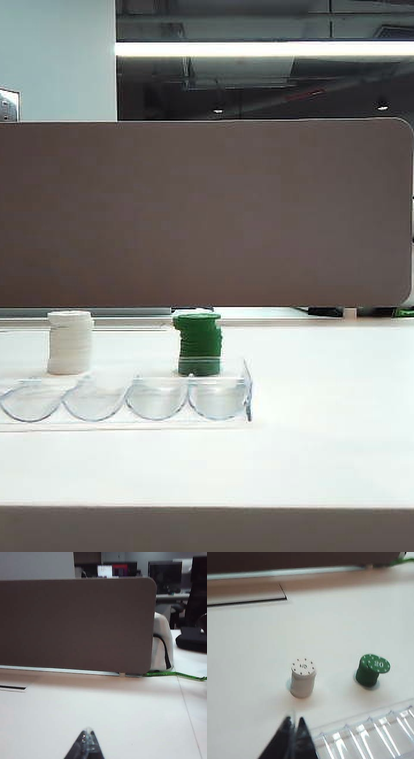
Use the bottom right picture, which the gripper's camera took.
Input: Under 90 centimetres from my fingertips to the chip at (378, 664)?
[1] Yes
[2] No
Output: 1
